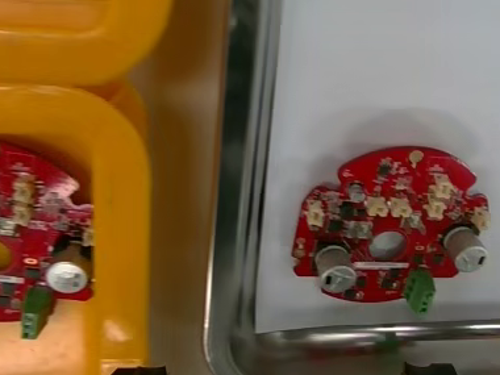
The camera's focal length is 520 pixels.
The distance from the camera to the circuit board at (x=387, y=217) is 23.5 cm.
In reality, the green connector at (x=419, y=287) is 1.4 cm wide.
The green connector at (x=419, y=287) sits 25.1 cm from the camera.
